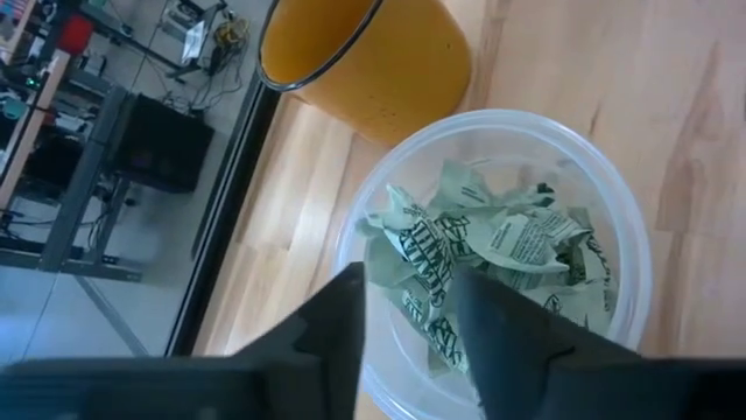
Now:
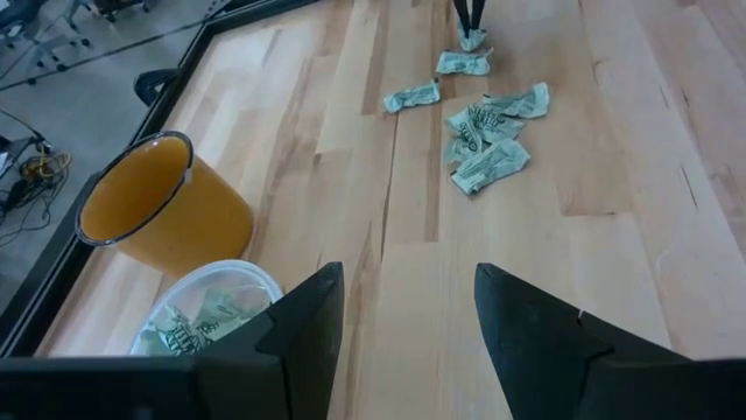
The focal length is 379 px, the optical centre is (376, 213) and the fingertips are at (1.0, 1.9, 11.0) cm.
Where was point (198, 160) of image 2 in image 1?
out of view
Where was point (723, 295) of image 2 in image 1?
out of view
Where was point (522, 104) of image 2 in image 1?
out of view
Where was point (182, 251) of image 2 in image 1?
[385, 103]
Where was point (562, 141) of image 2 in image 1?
out of view
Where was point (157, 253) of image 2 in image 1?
[355, 103]
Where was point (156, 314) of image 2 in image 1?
[371, 193]
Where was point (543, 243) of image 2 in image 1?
out of view
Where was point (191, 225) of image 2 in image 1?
[397, 62]
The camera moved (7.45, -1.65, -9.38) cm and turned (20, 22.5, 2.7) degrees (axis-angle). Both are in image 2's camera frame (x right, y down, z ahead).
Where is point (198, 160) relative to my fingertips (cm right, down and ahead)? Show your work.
Same point in image 1: out of view, so can't triangulate
Depth ≈ 30.6 cm
Right of the camera = (x - centre x) × depth / focal length = (198 - 376) × 30.6 / 379 = -14.4 cm
Down from the camera = (y - centre y) × depth / focal length = (160 - 213) × 30.6 / 379 = -4.3 cm
Offset = (right, down, depth) - fingertips = (-14.4, -4.3, 30.6) - (1.0, 1.9, 11.0) = (-15.4, -6.2, 19.6) cm
Between the fingers? no
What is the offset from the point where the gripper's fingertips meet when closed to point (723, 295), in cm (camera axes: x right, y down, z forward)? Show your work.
Same point in image 1: out of view, so can't triangulate
Depth ≈ 20.7 cm
Right of the camera ≈ 19.2 cm
Down from the camera ≈ 4.6 cm
Offset = (right, down, depth) - fingertips = (19.2, 4.6, 20.7) - (1.0, 1.9, 11.0) = (18.2, 2.7, 9.7) cm
Between the fingers? no
